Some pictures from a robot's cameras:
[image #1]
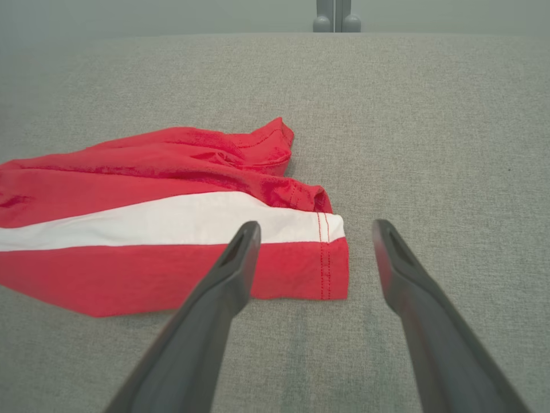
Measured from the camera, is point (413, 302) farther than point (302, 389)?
no
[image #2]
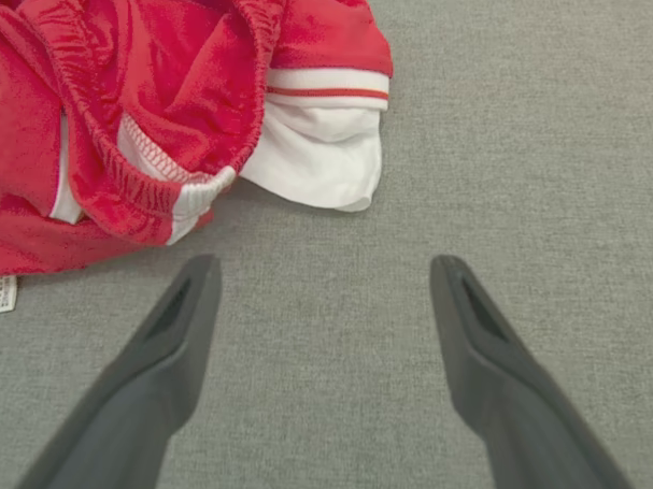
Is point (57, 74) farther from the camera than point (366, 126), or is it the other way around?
point (366, 126)
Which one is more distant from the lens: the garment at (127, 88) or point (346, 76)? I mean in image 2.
point (346, 76)
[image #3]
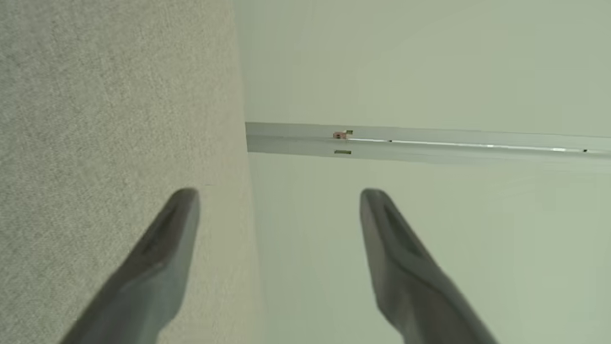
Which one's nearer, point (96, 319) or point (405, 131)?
point (96, 319)
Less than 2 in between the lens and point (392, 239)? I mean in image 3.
no
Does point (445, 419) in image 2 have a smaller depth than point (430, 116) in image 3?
yes
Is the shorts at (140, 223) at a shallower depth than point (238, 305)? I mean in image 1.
no
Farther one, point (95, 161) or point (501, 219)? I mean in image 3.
point (501, 219)
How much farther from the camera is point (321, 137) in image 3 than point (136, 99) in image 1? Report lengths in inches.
19.2 in
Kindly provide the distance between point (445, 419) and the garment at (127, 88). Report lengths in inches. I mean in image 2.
6.8 in
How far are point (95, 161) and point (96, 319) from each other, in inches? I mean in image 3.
5.6 in
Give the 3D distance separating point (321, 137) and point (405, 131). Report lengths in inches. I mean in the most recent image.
6.3 in
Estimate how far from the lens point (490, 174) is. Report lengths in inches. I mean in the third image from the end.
9.0 in
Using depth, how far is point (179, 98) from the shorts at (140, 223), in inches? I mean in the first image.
7.4 in
